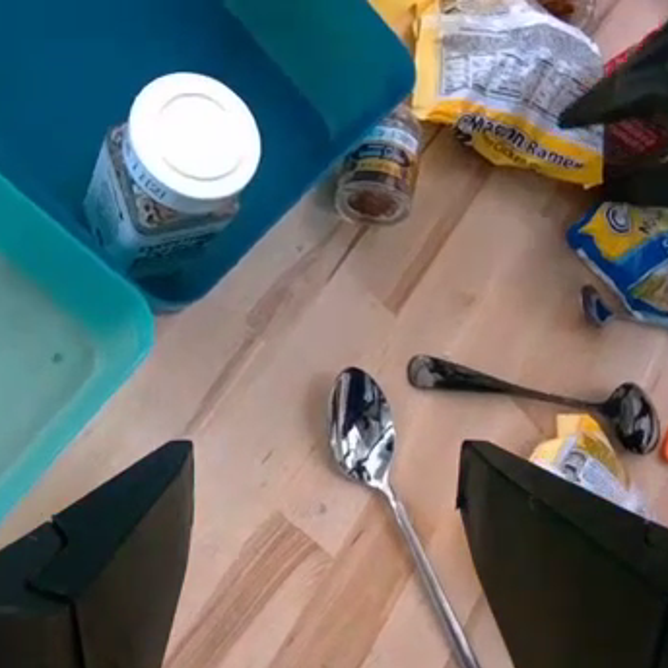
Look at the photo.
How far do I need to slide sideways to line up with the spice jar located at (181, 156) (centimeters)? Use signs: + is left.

+4.1

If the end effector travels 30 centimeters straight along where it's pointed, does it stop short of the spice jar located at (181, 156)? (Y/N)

N

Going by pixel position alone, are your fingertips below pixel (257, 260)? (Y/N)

Y

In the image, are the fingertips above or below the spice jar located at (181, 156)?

below

